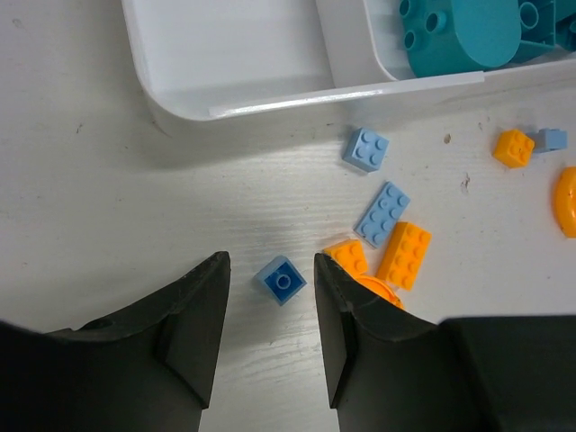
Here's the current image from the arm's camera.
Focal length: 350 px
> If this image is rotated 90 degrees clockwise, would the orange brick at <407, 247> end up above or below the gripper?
below
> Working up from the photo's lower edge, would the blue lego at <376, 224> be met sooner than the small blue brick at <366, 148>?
yes
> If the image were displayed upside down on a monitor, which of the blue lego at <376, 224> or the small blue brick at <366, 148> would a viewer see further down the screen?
the small blue brick
